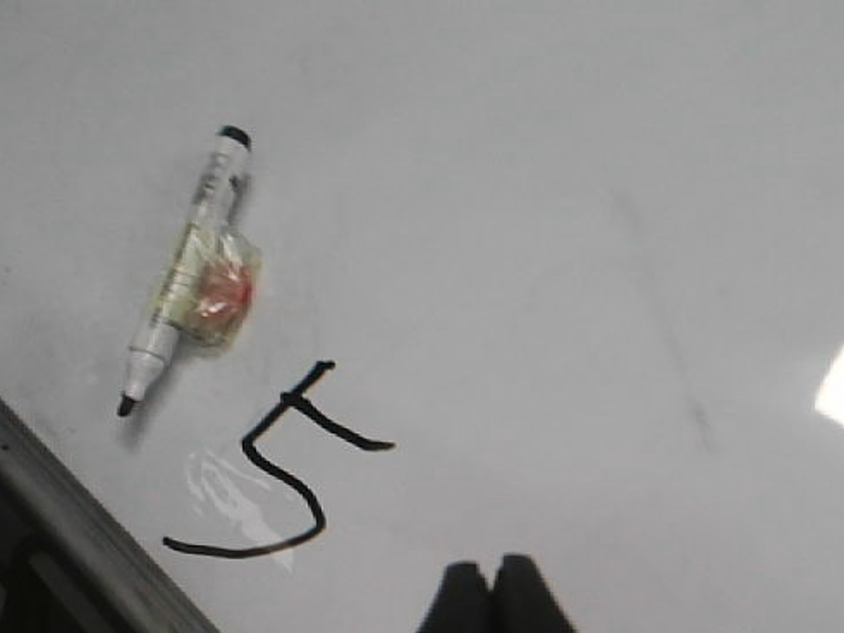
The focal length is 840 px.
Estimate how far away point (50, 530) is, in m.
0.32
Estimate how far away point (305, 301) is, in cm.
34.3
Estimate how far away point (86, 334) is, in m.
0.36
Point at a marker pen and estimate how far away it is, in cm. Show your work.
Location: (171, 317)
Endpoints: (133, 406), (247, 137)
Span in pixels = √((247 - 133)² + (406 - 137)²) = 292 px
Physical span ≈ 12.4 cm
Distance = focal length × physical span / span in pixels = 840 × 12.4 / 292 = 35.7 cm
